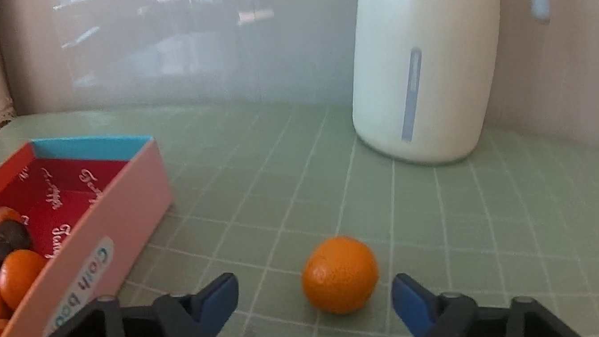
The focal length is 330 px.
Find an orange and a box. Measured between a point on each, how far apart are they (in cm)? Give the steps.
Orange: at (340, 275), depth ≈ 14.8 cm
Box: at (104, 200), depth ≈ 15.4 cm
Gap across the image ≈ 13.0 cm
Depth gap = 15.4 − 14.8 = 0.6 cm
Straight-line distance = √(gap across the image² + depth gap²) = √(13.0² + 0.6²) = 13.0 cm
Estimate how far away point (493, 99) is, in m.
0.332
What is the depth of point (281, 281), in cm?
18.2
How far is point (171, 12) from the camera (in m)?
0.346
